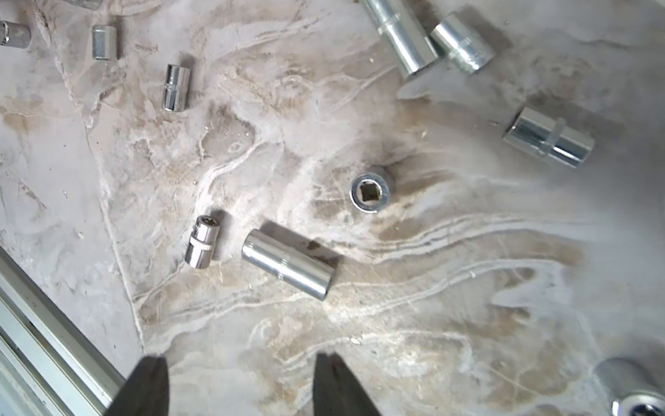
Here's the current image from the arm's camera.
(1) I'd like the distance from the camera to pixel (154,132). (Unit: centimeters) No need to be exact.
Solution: 23 centimeters
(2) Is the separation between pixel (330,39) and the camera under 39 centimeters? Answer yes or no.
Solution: yes
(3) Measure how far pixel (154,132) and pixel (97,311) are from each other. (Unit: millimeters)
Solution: 132 millimeters
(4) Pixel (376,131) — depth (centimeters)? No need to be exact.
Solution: 20 centimeters
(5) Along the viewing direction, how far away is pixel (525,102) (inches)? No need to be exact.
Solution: 7 inches
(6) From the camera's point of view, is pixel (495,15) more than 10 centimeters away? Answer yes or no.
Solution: yes
